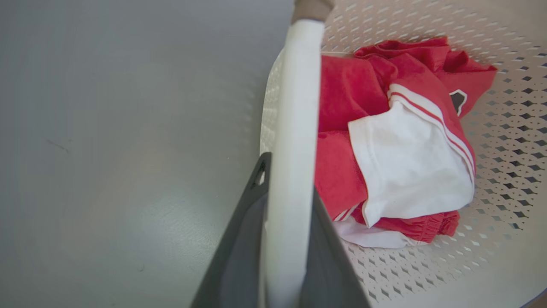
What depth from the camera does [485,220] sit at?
0.615ft

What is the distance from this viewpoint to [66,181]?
0.582ft

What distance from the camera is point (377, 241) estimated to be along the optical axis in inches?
7.48

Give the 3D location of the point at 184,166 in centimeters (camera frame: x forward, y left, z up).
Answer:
(20.1, 8.4, -1.8)

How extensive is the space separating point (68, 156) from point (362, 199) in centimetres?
24.9

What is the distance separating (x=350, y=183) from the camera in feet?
0.509

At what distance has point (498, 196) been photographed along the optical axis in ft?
0.639

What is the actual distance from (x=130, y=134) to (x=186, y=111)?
0.053 m

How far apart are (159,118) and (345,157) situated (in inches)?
6.42

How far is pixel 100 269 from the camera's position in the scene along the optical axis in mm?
192

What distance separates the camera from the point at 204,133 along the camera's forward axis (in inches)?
7.95

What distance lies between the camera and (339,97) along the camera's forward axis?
5.85 inches

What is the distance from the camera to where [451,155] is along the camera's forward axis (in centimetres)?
15.8

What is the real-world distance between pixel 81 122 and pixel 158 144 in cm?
6.5

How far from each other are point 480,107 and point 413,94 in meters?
0.113

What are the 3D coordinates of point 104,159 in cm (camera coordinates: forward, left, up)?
(18.3, 14.8, -1.1)

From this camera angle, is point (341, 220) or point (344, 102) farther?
point (341, 220)

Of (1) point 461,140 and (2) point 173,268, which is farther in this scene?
(2) point 173,268

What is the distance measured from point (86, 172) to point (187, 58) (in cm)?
13.5

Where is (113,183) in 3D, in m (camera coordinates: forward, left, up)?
(0.187, 0.144, -0.032)
